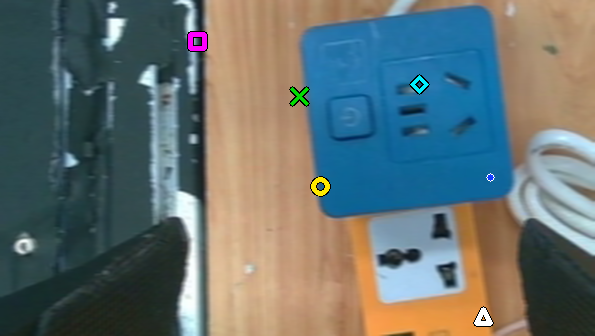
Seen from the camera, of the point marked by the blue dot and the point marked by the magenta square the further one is the point marked by the magenta square.
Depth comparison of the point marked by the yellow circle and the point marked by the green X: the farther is the point marked by the green X.
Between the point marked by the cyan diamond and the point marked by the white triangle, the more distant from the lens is the point marked by the white triangle.
